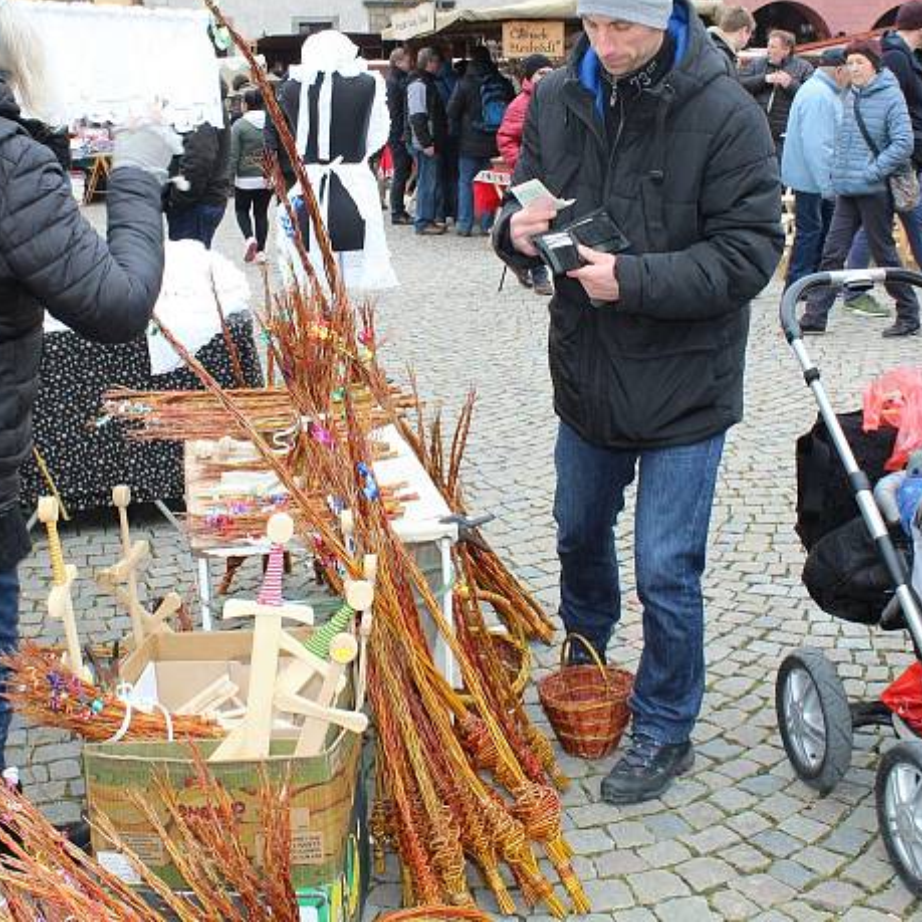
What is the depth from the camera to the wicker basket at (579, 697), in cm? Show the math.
Opposite edges: (579, 634), (579, 758)
Physical size parallel to the image plane: about 31.7 cm
Apparent size = 758 - 634 = 124 px
Focal length: about 1480 px
Distance from the camera = focal length * physical size / apparent size = 1480 * 31.7 / 124 = 378.4 cm
